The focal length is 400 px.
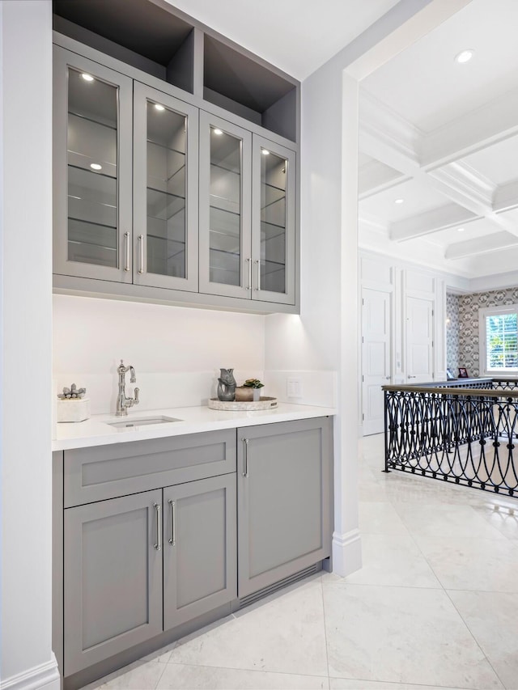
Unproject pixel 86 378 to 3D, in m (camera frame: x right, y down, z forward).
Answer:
(-0.83, 0.16, 1.94)

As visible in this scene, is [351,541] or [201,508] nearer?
[201,508]

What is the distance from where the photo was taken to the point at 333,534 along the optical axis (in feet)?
7.13

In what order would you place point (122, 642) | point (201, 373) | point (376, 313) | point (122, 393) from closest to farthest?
point (122, 642)
point (122, 393)
point (201, 373)
point (376, 313)

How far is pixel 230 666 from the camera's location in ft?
4.87

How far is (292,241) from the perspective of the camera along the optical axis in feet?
7.66

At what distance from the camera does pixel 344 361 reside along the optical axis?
7.04ft

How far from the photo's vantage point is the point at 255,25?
195cm

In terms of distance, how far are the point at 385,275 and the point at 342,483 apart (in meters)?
4.63

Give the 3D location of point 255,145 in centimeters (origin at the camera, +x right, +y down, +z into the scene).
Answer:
(-2, -109, 218)

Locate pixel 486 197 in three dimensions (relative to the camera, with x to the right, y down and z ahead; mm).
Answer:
(2594, -1683, 4586)

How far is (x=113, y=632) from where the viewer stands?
1423 mm

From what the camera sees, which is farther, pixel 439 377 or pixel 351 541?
pixel 439 377

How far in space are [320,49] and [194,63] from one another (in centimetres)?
70

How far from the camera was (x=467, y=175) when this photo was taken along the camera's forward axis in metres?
4.23

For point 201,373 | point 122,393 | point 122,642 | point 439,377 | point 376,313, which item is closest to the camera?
point 122,642

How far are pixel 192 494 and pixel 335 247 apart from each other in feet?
4.70

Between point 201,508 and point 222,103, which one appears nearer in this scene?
point 201,508

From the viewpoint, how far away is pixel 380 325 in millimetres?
5996

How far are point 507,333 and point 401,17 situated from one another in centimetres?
732

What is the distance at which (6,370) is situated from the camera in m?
1.24

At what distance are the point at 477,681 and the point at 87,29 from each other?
125 inches

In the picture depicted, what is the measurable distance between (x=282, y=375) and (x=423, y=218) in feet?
13.6
